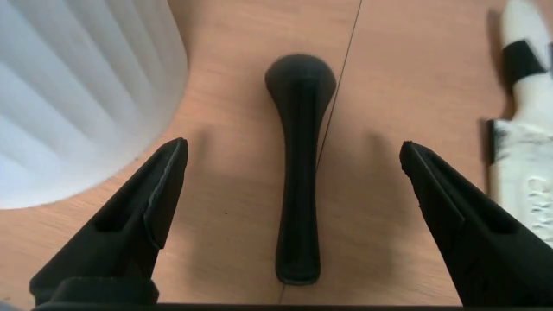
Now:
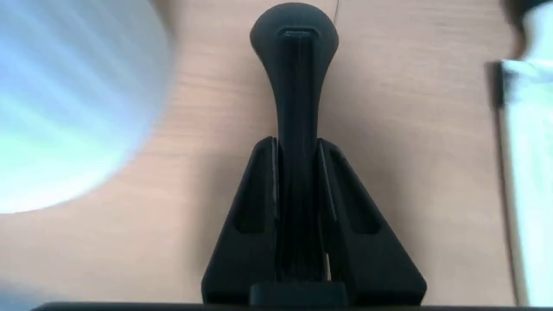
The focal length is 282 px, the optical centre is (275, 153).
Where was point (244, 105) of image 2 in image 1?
[251, 129]
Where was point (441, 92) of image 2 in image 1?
[438, 140]
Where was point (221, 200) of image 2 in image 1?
[219, 223]
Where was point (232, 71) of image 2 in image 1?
[242, 94]
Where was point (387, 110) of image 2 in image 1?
[387, 151]
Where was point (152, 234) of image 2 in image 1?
hidden
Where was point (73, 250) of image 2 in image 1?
hidden
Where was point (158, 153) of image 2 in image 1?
hidden
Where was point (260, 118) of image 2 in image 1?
[265, 144]
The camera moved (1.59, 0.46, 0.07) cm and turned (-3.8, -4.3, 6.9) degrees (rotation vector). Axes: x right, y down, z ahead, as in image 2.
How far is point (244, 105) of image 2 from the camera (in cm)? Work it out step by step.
Same point in image 1: (251, 129)
Lens distortion: small
Without the rotation = (251, 129) rotated by (3.8, 4.3, -6.9) degrees = (268, 112)
Disparity in x = 268 - 244 = 24 px
Pixels from centre = 268 - 275 = -7 px
Depth = (focal length * move right - pixels from centre * move ahead) / disparity = (282 * 1.59 - (-7) * 0.07) / 24 = (448.38 - (-0.49)) / 24 = 448.87 / 24 = 18.7 cm
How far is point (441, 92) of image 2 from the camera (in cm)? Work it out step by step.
Same point in image 1: (438, 140)
Lens distortion: small
Without the rotation = (438, 140) rotated by (3.8, 4.3, -6.9) degrees = (465, 98)
Disparity in x = 465 - 441 = 24 px
Pixels from centre = 465 - 275 = 190 px
Depth = (focal length * move right - pixels from centre * move ahead) / disparity = (282 * 1.59 - 190 * 0.07) / 24 = (448.38 - 13.3) / 24 = 435.08 / 24 = 18.1 cm
